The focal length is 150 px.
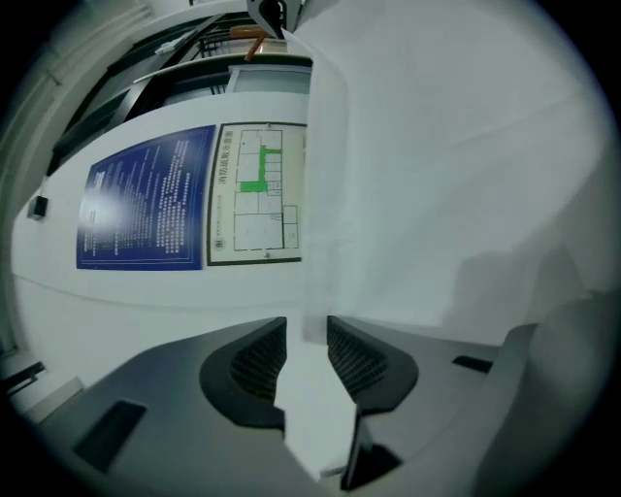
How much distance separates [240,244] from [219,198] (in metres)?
0.092

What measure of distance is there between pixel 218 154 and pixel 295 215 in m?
0.196

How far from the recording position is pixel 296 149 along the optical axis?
26.6 cm

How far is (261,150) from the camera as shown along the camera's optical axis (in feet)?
0.819

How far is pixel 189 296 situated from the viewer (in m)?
0.209

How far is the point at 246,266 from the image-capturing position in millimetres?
236

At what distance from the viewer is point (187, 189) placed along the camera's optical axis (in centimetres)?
21.3

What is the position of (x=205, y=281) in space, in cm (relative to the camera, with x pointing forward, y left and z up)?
(21.8, 18.1, -6.0)

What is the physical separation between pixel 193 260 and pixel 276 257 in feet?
0.481

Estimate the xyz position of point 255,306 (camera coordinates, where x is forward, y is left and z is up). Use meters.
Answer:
(0.238, 0.096, -0.105)

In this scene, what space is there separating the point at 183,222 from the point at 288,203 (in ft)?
0.637

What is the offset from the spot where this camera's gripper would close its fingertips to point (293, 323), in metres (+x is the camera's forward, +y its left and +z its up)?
(0.142, 0.039, -0.090)

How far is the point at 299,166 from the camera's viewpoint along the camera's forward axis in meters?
0.266

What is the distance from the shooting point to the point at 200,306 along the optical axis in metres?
0.213

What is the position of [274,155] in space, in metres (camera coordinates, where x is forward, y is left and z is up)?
(0.255, 0.071, 0.178)

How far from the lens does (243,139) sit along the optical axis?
24.2cm

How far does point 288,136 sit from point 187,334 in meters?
0.444

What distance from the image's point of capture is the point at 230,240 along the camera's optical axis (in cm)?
23.2

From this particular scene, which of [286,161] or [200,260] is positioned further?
[286,161]

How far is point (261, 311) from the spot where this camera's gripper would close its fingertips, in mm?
172

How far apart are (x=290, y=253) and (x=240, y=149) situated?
230mm

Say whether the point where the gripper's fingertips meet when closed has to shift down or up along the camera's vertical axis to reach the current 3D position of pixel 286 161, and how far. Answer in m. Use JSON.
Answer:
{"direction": "up", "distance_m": 0.220}
